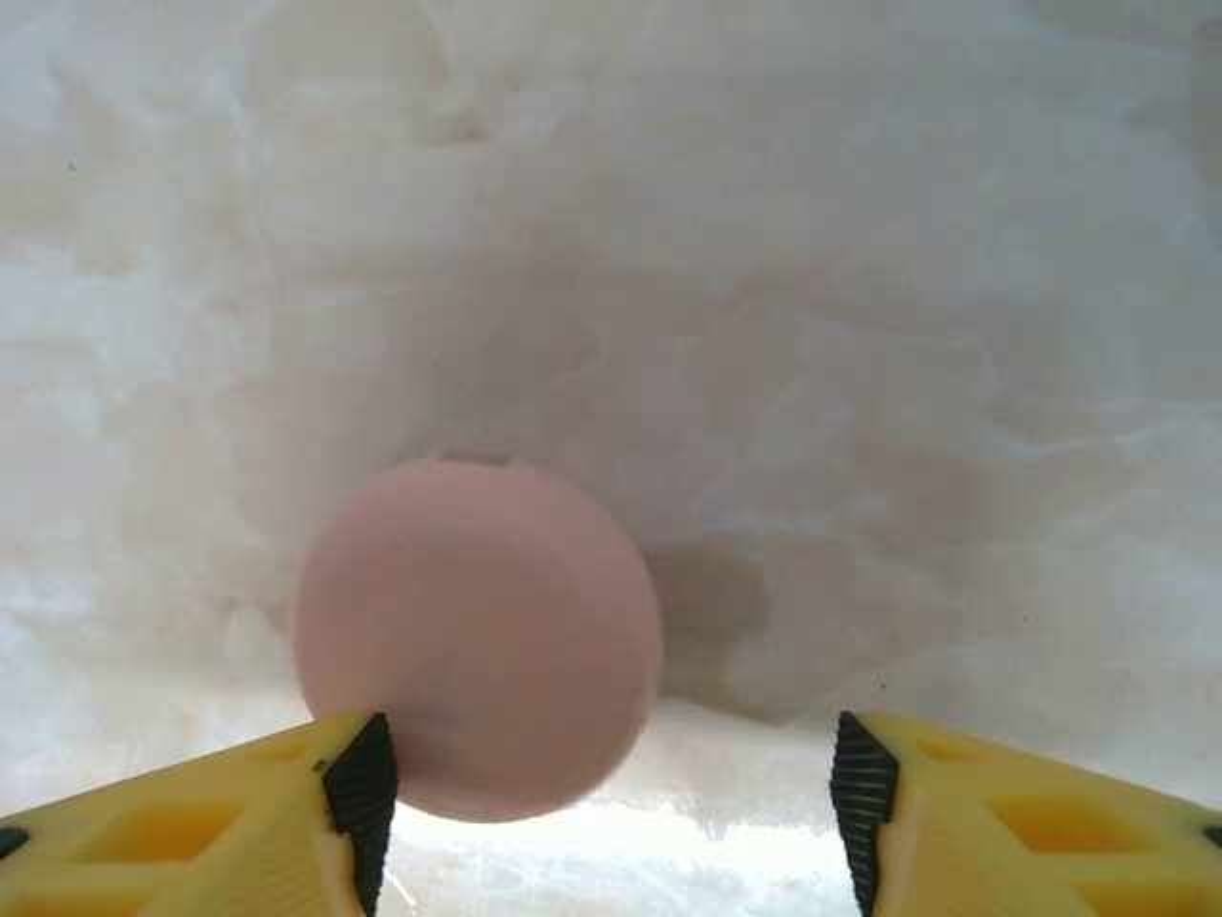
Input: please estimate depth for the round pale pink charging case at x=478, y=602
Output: 9.0cm
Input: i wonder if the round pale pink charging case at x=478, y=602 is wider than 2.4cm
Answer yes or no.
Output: yes
